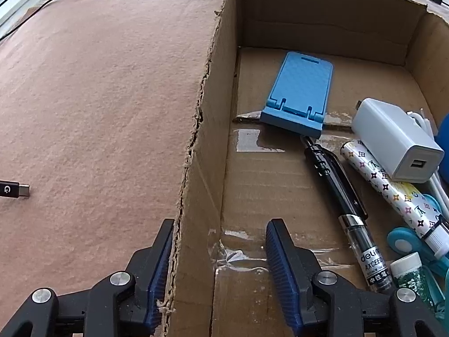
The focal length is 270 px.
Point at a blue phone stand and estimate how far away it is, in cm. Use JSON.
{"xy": [299, 93], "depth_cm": 16.5}
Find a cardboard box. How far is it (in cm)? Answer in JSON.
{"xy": [208, 127], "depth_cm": 10.5}
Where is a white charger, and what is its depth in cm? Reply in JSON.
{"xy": [396, 140], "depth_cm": 11.4}
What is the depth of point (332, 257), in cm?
12.0
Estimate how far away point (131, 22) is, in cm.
24.9
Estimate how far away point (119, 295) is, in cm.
6.8
